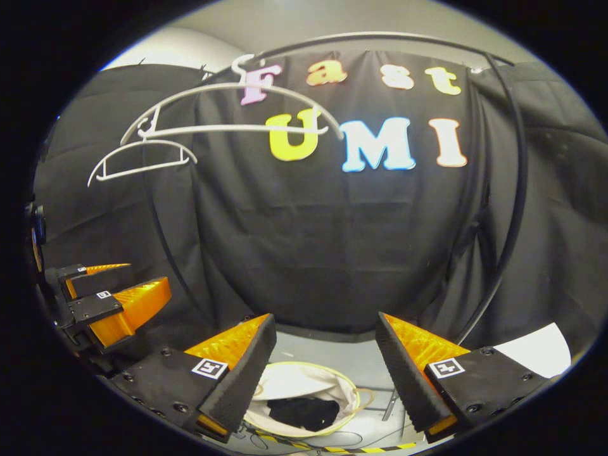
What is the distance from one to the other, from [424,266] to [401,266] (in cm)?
13.3

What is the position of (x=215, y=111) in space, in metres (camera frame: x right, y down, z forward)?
(-0.592, -0.843, 1.007)

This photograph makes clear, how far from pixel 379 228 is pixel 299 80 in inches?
41.27

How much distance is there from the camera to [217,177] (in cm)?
105.7

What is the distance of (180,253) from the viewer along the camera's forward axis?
0.989 metres

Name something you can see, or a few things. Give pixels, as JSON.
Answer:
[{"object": "dark clothes", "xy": [303, 411]}]

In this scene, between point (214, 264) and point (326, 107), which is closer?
point (326, 107)

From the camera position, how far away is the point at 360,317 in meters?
1.015

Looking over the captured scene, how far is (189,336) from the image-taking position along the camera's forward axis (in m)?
0.885

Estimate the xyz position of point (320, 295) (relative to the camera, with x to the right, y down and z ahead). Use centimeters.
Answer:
(8.4, 40.9, 102.7)

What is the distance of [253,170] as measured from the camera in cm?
103.8

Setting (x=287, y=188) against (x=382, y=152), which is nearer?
(x=382, y=152)

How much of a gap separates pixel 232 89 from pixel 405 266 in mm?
1587

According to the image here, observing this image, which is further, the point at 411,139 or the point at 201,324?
the point at 201,324

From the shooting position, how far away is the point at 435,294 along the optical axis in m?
0.958

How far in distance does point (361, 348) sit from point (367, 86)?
1634 mm

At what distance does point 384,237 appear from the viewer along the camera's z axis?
0.918 meters

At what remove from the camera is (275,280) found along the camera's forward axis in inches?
42.13
